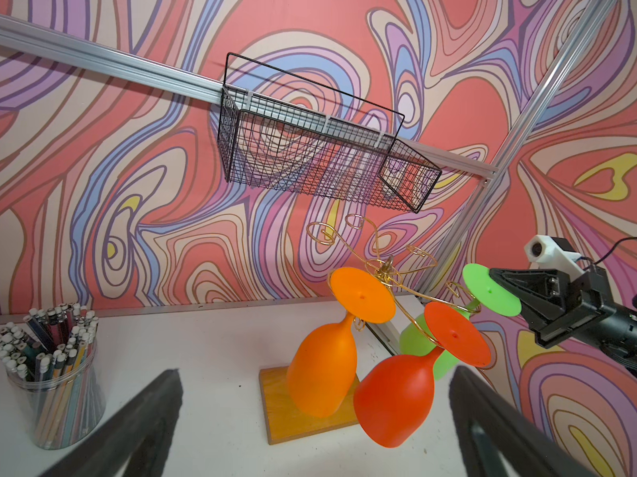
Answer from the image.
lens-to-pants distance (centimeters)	not in the image
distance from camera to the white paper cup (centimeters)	not in this picture
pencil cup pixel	(53, 372)
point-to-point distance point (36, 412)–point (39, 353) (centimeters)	9
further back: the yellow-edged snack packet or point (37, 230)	not visible
